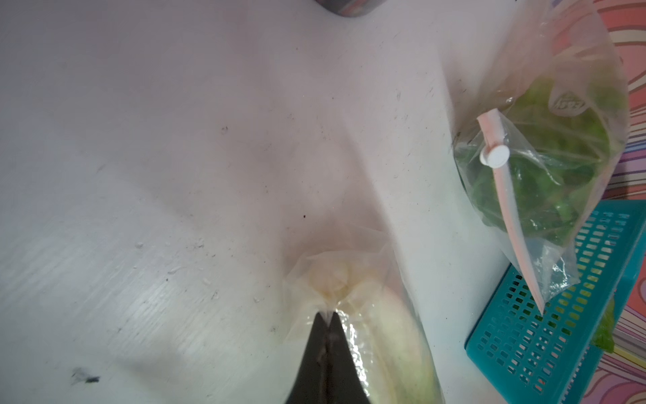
How much distance separates the camera from the surface at (234, 387) (cm)? Answer in JSON. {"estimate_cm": 15.5}
How far from the surface at (230, 191) is the surface at (468, 174) (cm)? Answer in JSON. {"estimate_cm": 20.3}
please estimate depth for the surface at (437, 182)
Report lengths in cm. Answer in JSON. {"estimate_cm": 21.9}
For this image, determine the depth of the surface at (230, 191). Report lengths in cm. Answer in JSON. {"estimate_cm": 12.5}
Work out how far the surface at (350, 50) is from the camera's viewpoint. Report lengths in cm. Answer in JSON. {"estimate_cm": 14.3}
So how far away from us is the surface at (353, 374) in this picture (cm)? Answer in JSON. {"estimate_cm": 6.4}
